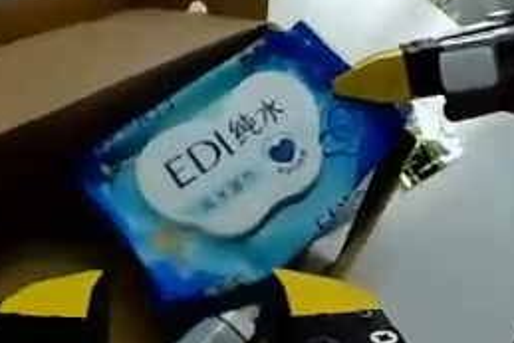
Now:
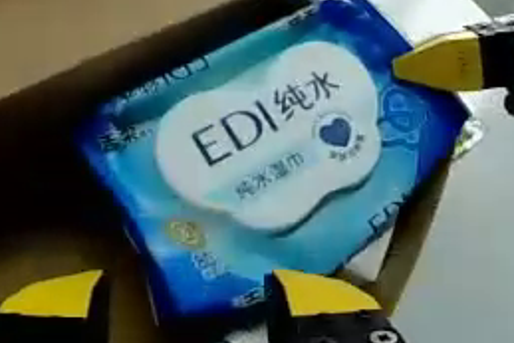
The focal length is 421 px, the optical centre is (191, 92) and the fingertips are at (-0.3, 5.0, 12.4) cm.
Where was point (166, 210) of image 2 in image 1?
[148, 226]
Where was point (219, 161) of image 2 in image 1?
[187, 183]
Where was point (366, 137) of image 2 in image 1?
[308, 152]
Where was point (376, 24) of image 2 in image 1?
[317, 50]
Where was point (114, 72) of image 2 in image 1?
[104, 111]
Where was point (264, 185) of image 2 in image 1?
[224, 200]
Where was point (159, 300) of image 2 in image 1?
[149, 291]
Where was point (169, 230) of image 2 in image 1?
[152, 241]
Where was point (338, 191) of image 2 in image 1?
[286, 199]
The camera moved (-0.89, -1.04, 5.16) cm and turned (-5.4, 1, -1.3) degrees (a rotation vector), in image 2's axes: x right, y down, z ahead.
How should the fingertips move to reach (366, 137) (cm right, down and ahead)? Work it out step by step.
In image 1: (308, 152)
Lens distortion: too large to triangulate
Estimated depth ≈ 17.5 cm
Right of the camera ≈ 7.8 cm
Down from the camera ≈ 2.0 cm
From the fingertips = (right, down, depth) - fingertips = (7.8, 2.0, 17.5) - (-0.3, 5.0, 12.4) = (8.1, -3.0, 5.1) cm
Between the fingers? no
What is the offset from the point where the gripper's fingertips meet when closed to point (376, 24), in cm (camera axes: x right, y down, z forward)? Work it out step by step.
In image 1: (317, 50)
Lens distortion: too large to triangulate
Estimated depth ≈ 20.3 cm
Right of the camera ≈ 9.6 cm
Down from the camera ≈ -3.5 cm
From the fingertips = (right, down, depth) - fingertips = (9.6, -3.5, 20.3) - (-0.3, 5.0, 12.4) = (9.9, -8.5, 7.9) cm
Between the fingers? no
